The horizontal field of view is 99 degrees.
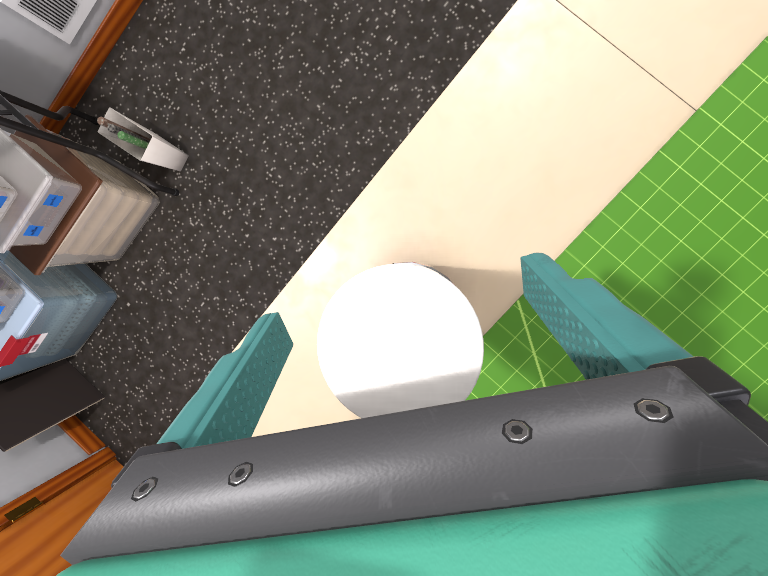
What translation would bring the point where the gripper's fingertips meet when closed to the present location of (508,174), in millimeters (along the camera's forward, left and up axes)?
(192, -123, 126)

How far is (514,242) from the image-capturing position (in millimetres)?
348

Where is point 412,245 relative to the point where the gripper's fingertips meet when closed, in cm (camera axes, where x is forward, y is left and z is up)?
(21.0, -2.5, 5.4)

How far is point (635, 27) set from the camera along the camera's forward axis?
320mm

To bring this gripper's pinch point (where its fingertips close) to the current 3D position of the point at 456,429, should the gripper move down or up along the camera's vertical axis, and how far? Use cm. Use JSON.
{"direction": "down", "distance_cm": 1.8}

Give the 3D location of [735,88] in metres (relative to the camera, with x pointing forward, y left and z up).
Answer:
(0.311, -0.331, 0.188)

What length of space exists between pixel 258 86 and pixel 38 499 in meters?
1.756

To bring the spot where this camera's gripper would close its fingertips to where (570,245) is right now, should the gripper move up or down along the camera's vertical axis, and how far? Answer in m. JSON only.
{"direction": "up", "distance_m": 0.051}

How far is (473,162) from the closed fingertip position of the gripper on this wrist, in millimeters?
256

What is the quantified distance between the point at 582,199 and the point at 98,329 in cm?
189.0

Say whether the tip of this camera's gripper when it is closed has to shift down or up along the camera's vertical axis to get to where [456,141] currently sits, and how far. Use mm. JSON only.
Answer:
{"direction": "up", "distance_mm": 162}

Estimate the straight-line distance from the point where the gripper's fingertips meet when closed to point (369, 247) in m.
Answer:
0.224

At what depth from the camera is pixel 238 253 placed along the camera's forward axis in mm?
1368

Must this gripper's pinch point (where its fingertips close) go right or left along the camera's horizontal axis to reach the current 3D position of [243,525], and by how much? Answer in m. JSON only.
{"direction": "left", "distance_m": 0.029}

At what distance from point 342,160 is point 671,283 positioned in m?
1.165

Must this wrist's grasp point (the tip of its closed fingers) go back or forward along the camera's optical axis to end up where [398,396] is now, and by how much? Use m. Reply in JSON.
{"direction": "back", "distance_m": 0.034}

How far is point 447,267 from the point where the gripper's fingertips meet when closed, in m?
0.218

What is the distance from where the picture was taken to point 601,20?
324mm

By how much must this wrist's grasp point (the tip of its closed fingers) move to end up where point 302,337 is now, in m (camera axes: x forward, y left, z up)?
(0.234, 0.102, -0.051)

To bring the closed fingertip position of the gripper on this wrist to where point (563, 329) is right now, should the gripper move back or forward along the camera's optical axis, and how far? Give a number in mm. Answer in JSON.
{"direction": "back", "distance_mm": 43}
